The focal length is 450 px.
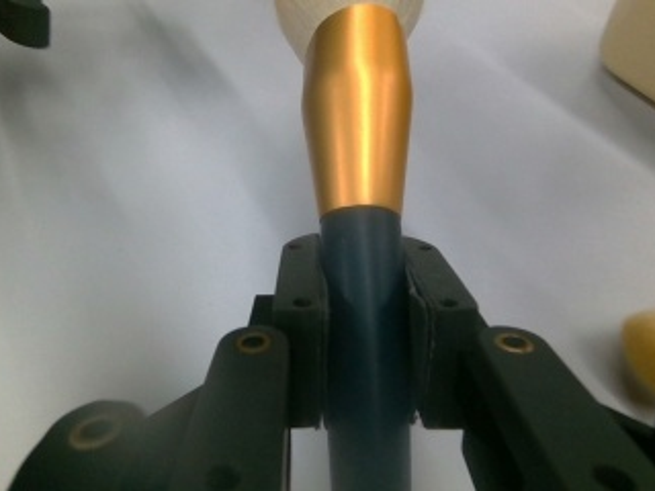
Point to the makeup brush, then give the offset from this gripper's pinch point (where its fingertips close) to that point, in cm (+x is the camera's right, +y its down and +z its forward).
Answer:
[359,131], offset (0.0, -2.7, -3.2)

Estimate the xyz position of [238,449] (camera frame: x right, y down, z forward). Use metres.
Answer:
(-0.010, 0.023, 0.049)

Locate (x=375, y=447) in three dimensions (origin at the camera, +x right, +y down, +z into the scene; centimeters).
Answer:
(0.9, 3.6, 7.9)

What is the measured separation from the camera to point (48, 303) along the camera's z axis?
18.6 cm

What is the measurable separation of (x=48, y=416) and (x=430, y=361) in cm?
15.6

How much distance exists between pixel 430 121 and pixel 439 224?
0.06 m

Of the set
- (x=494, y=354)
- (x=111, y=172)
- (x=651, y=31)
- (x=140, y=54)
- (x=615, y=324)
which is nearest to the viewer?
(x=494, y=354)

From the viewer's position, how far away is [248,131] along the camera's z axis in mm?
220

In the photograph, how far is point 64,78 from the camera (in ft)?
0.86

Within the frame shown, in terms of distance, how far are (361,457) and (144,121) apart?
21.3 centimetres

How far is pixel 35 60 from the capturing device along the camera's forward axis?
27.5 centimetres

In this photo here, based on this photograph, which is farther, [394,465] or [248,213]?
[248,213]

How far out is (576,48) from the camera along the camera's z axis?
220 mm

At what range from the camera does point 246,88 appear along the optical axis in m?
0.24

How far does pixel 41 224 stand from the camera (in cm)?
20.8

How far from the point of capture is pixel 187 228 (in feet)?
0.64

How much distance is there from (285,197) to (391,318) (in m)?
0.12

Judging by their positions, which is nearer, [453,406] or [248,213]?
[453,406]
